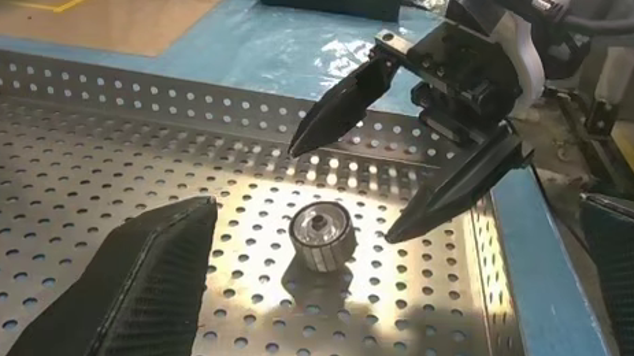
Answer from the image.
Q: Give the depth of the roller relative to the camera.
A: ~288 millimetres
Q: open gripper how much for the roller?
A: ~34 millimetres
